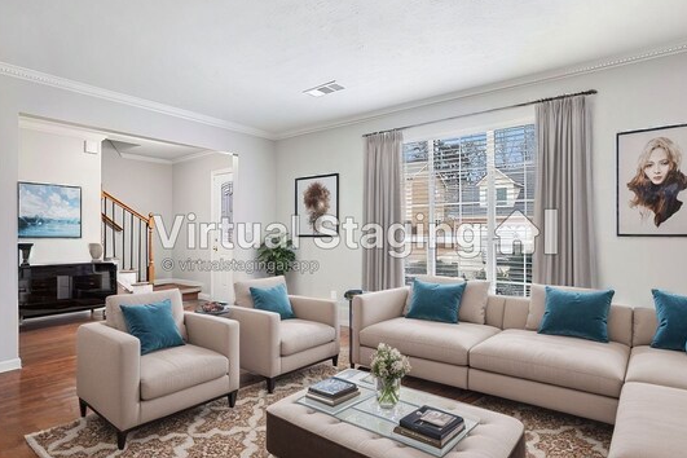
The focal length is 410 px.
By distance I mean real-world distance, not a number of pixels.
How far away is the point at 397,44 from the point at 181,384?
307 cm

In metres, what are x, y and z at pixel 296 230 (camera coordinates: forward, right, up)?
(6.47, -0.72, -0.03)

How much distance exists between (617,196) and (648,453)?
281cm

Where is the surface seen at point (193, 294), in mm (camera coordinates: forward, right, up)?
(8125, -2919, -1281)

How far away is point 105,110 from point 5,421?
125 inches

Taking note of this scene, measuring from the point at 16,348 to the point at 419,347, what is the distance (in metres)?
3.78

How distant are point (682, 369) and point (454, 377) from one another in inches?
56.1

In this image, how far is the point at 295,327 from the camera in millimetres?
3654

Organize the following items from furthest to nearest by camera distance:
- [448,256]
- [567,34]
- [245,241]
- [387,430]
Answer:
[245,241] > [448,256] > [567,34] > [387,430]

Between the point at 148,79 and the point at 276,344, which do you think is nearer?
the point at 276,344

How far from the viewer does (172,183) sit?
367 inches

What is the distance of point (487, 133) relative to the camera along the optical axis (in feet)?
15.2

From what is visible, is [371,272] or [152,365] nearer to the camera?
[152,365]

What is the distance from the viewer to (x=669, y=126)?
345cm

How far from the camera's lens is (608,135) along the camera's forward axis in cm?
376

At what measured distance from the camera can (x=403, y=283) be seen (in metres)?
5.17

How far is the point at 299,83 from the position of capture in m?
4.41

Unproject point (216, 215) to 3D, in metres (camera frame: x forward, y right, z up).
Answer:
(8.24, -2.49, 0.26)

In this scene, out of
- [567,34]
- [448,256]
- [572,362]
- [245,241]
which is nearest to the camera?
[572,362]

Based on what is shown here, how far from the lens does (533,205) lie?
4195 millimetres

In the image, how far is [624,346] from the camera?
2959mm

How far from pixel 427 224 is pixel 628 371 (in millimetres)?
2862

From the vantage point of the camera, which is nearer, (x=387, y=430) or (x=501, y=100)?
(x=387, y=430)
